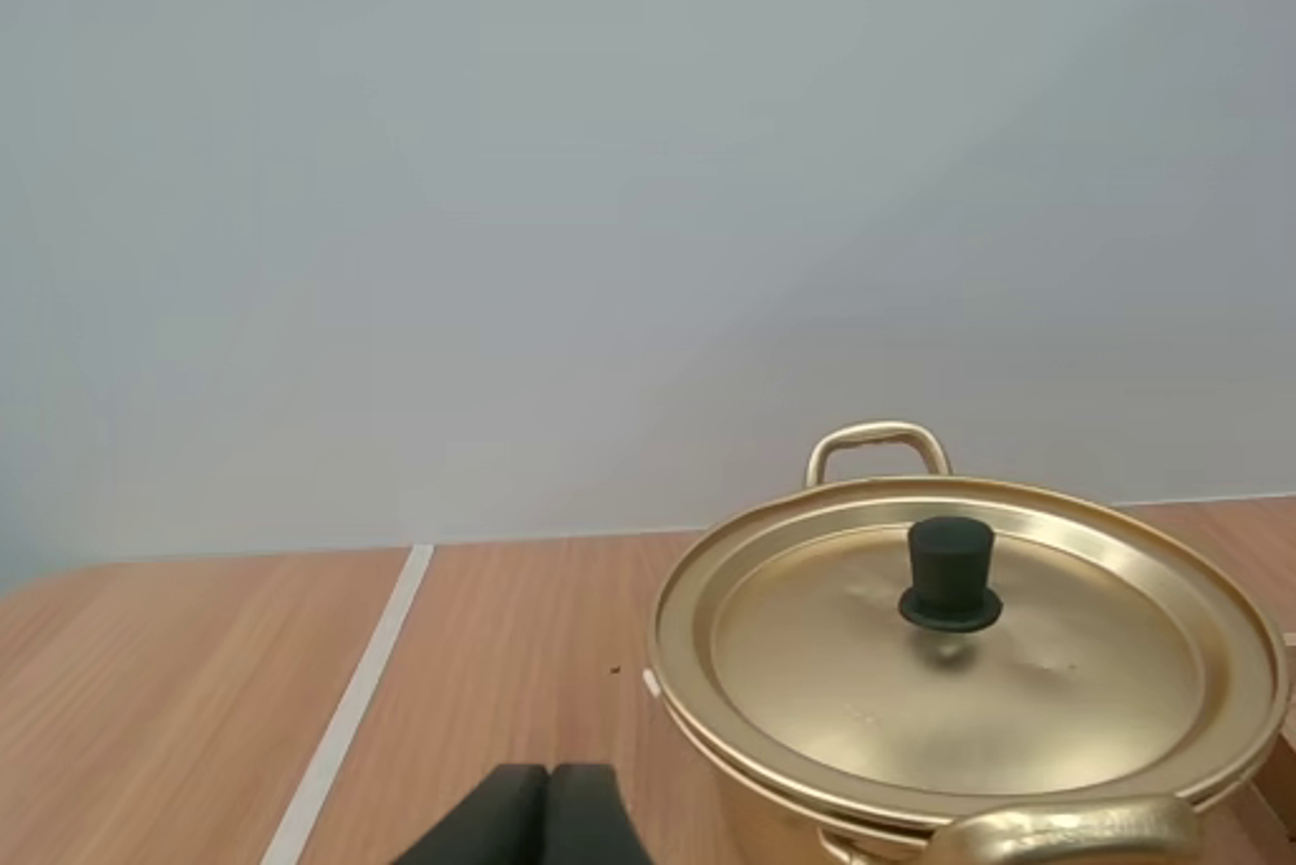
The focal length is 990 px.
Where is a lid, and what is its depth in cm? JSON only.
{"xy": [1052, 651], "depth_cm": 25.7}
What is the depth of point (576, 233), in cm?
42.0
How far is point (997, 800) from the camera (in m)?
0.218
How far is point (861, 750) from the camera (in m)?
0.238
